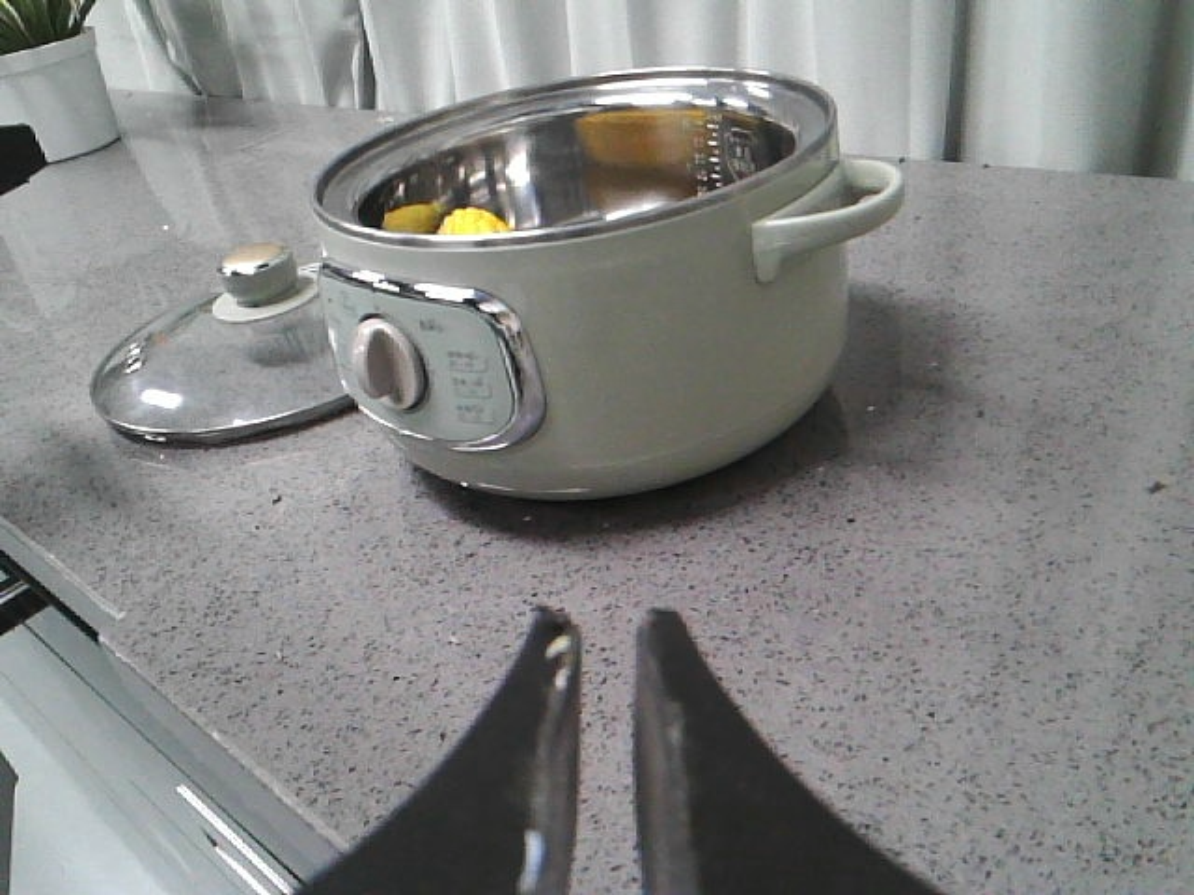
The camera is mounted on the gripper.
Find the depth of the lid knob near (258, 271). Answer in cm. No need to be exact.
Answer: 56
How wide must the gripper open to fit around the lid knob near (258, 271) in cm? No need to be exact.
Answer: 5
